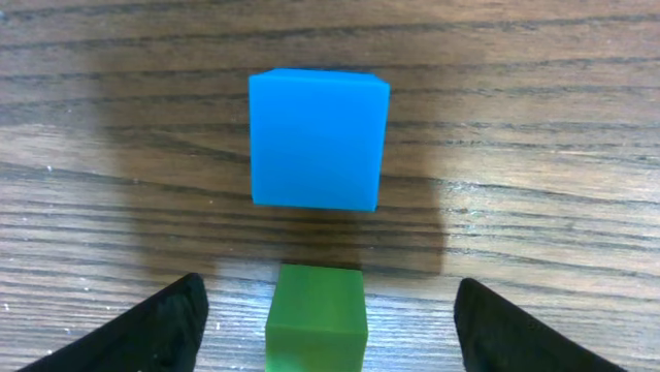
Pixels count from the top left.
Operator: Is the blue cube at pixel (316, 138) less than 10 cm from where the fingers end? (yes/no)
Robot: Yes
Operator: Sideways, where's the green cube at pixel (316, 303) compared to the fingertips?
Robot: Best guess: 0.3 cm left.
